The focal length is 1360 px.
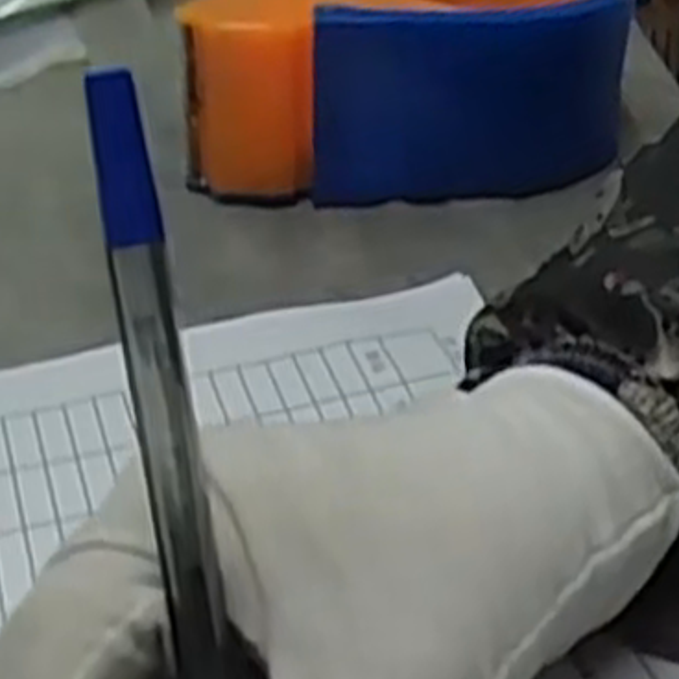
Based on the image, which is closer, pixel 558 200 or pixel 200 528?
pixel 200 528

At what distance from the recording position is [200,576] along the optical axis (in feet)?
0.65

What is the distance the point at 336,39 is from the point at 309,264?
0.216ft

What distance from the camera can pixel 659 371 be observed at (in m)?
0.25

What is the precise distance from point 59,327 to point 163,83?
13.1cm

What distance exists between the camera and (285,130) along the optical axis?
0.40 m

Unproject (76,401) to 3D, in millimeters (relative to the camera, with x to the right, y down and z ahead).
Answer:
(-63, 15, 334)

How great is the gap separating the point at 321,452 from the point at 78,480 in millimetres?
115

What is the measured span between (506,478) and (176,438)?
57 mm

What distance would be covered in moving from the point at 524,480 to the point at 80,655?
0.242 ft

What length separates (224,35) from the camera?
38.4cm

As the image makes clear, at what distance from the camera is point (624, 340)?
251mm

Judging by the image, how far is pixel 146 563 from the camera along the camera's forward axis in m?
0.20

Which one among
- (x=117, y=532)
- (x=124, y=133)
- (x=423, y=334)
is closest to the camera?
(x=124, y=133)

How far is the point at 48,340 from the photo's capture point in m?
0.35

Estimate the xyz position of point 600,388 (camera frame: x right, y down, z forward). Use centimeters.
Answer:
(4.7, 0.9, 24.2)

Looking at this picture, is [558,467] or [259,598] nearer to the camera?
[259,598]

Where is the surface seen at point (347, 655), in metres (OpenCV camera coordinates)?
(0.001, 0.045, 0.195)

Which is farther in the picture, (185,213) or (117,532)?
(185,213)

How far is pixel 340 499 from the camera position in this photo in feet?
0.69

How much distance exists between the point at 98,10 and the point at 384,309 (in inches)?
8.67

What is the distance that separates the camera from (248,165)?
0.41m

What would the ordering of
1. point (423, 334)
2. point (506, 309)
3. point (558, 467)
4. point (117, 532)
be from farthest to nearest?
1. point (423, 334)
2. point (506, 309)
3. point (558, 467)
4. point (117, 532)
